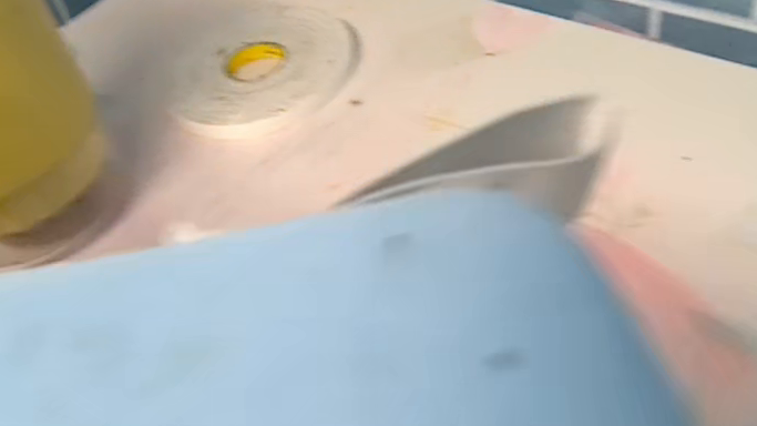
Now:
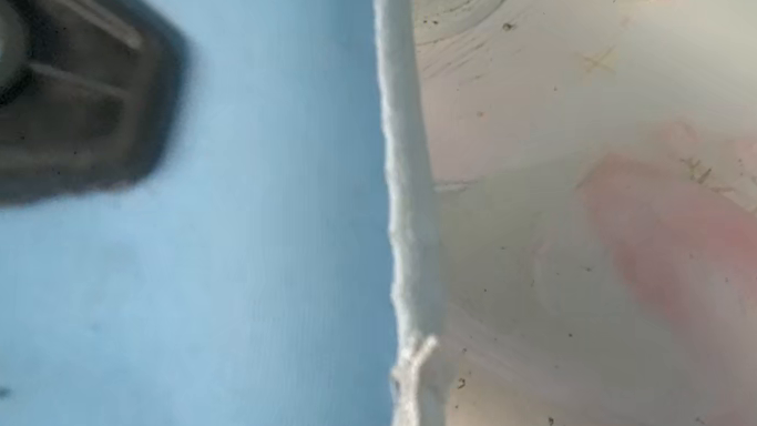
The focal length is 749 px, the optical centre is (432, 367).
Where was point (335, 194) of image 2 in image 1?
moved
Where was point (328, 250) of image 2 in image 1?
moved
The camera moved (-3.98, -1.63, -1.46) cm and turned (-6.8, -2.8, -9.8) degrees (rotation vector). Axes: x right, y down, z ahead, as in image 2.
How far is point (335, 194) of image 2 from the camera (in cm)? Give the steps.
In image 1: it moved, so can't triangulate
Depth ≈ 8.3 cm
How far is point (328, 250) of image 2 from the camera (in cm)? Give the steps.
In image 1: it moved, so can't triangulate
Depth ≈ 8.1 cm
